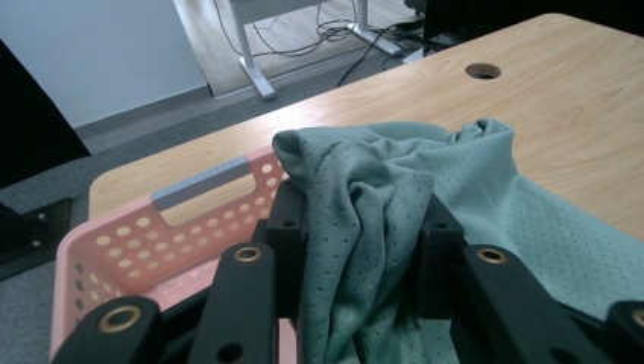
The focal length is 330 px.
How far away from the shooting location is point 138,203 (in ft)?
0.823

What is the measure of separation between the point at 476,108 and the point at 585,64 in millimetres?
197

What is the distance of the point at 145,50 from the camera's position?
1497mm

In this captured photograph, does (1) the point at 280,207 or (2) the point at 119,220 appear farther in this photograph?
(2) the point at 119,220

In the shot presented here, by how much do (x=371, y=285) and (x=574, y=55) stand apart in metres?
0.588

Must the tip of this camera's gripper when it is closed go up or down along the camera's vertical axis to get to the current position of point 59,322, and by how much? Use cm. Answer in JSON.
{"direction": "down", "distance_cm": 7.3}

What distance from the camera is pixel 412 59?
5.815 feet

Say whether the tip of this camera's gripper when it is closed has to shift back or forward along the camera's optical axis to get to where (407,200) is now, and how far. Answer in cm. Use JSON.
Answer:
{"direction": "back", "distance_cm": 3.2}

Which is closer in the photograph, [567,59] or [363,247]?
[363,247]

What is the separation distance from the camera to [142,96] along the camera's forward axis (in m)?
1.610

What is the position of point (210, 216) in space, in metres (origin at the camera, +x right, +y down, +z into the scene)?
(-0.096, 0.029, 0.281)

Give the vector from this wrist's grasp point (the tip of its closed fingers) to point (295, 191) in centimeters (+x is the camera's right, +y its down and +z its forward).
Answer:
(-1.7, -0.5, -2.0)

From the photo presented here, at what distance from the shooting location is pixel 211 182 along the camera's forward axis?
264 millimetres

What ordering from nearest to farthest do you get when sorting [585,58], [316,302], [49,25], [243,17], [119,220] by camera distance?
1. [316,302]
2. [119,220]
3. [585,58]
4. [49,25]
5. [243,17]

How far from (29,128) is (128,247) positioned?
1056mm

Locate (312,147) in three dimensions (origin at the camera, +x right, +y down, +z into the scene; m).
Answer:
(-0.003, -0.010, 0.093)

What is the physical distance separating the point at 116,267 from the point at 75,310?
2.45 inches

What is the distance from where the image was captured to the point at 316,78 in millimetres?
1805

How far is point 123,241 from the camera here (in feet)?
0.837

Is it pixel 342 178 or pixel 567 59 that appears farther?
pixel 567 59

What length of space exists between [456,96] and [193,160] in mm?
355

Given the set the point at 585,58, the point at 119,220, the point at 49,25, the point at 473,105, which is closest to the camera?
the point at 119,220

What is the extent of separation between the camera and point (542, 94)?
0.428 meters

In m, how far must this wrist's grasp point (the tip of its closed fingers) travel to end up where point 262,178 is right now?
0.182

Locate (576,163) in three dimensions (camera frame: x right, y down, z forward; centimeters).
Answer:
(26.5, -2.0, 34.1)

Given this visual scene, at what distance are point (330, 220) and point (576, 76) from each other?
1.735 ft

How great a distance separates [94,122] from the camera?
1.573 m
